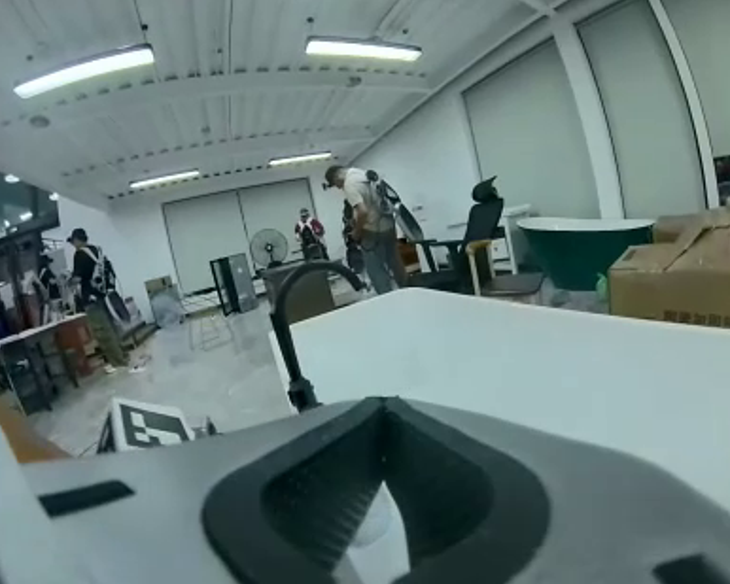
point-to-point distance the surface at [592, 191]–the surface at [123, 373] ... 5.87 metres
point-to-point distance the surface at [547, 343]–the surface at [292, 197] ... 5.44 metres
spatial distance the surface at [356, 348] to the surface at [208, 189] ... 5.19 metres
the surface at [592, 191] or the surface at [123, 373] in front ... The surface at [592, 191]
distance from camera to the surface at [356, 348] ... 1.27 metres
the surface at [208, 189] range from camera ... 4.92 metres
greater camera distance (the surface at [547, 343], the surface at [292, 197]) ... The surface at [292, 197]
